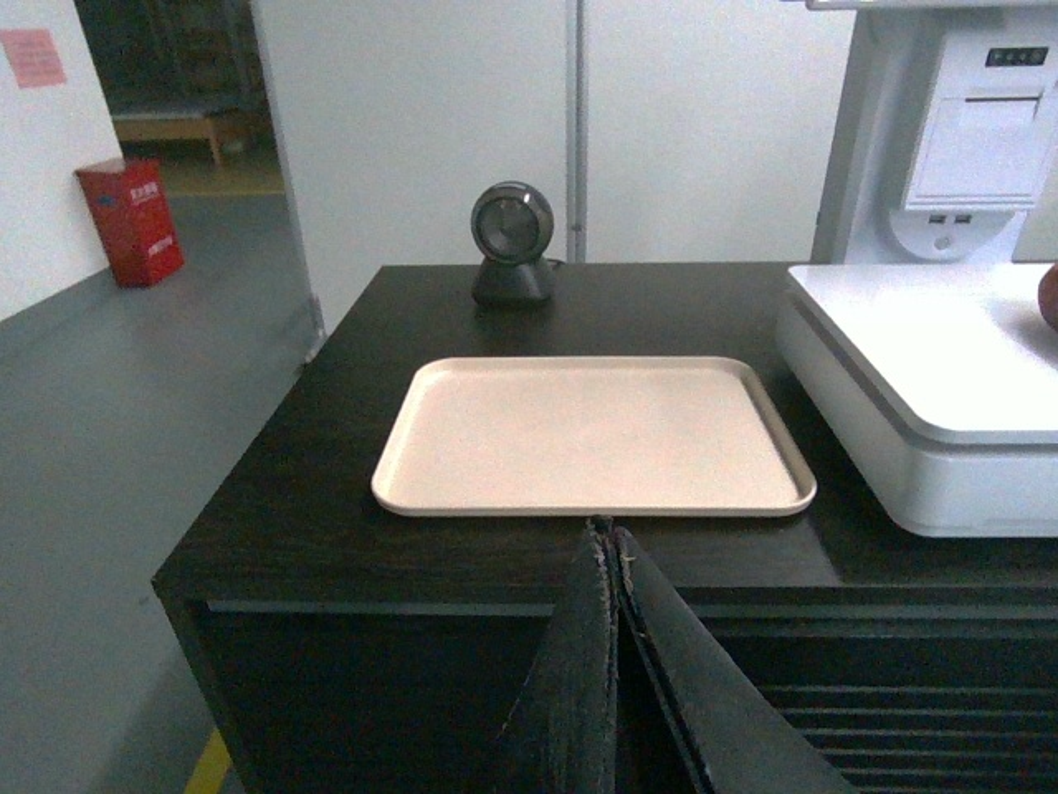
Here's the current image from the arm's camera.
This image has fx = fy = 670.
Can you estimate how wide the round black scanner actually is? Answer in centimetres.
Answer:
about 8.0cm
What's the depth to the beige tray? Answer in centimetres.
Answer:
about 52.8cm
how long is the thing, the round black scanner
Answer in centimetres.
Answer:
about 13.3cm
Estimate the camera's range to the dark checkout. Answer in centimetres.
Answer:
about 48.4cm
